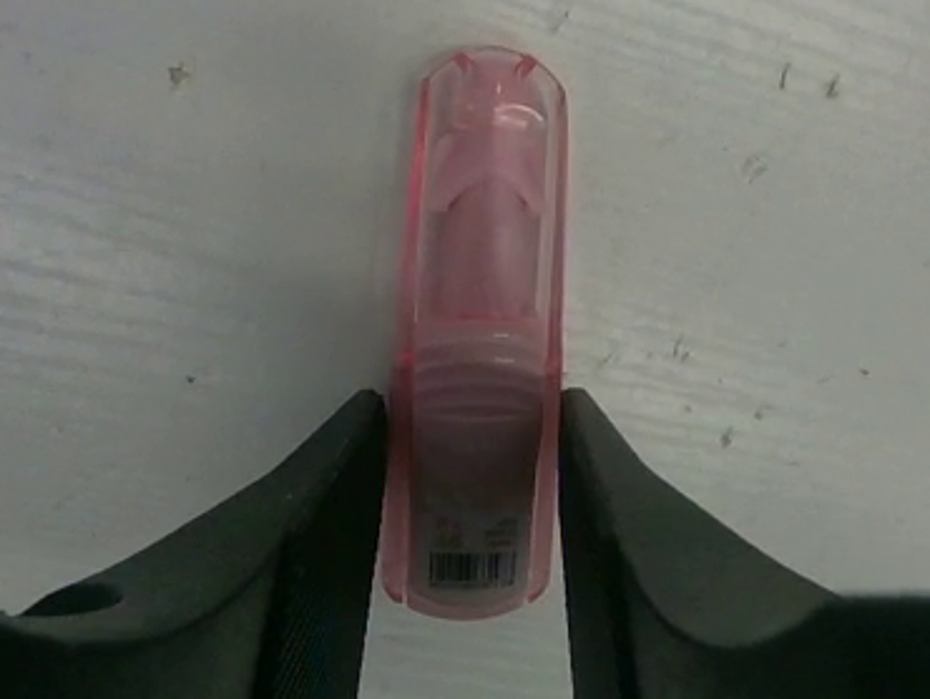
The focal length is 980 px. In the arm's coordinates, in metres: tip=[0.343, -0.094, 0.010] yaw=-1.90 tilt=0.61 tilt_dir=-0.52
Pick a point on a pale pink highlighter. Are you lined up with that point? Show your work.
Pale pink highlighter: pixel (488, 315)
Where the gripper would land if lowered straight down: (459, 461)
Gap right in the image: about 0.004 m
Gap up in the image: about 0.022 m
Image right, in the arm's axes = (cos(yaw), sin(yaw)) = (cos(-1.90), sin(-1.90)) = (-0.323, -0.946)
Image up, in the arm's axes = (-sin(yaw), cos(yaw)) = (0.946, -0.323)
Move = gap right * image right + gap up * image up = 0.004 * (-0.323, -0.946) + 0.022 * (0.946, -0.323) = (0.020, -0.011) m
Goal = tip + move = (0.343, -0.094) + (0.020, -0.011) = (0.363, -0.105) m
Distance to move = sqrt(0.020^2 + (-0.011)^2) = 0.023 m
Lined up (within 0.02 m)? 0.023 >= 0.02, so no
